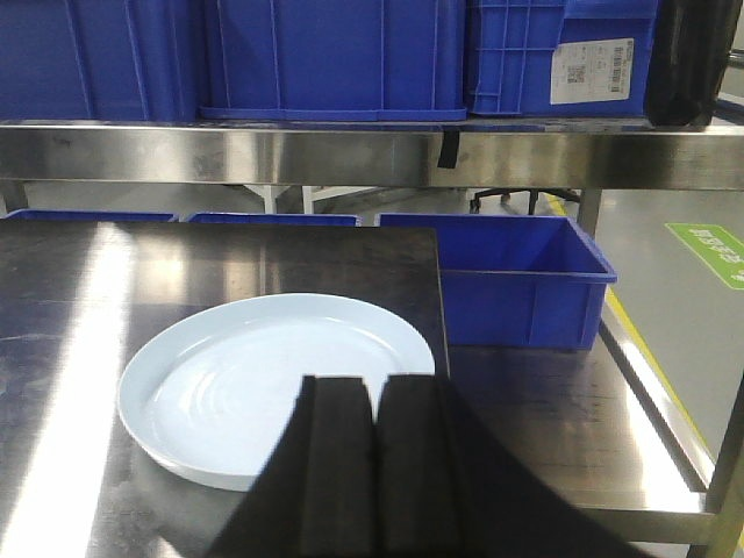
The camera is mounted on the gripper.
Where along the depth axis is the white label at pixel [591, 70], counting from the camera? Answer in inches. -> Around 28.7 inches.
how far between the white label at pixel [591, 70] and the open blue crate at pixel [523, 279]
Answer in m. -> Around 0.459 metres.
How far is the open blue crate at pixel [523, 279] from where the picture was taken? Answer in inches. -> Around 43.2 inches.
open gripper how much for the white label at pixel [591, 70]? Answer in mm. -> Around 100 millimetres.
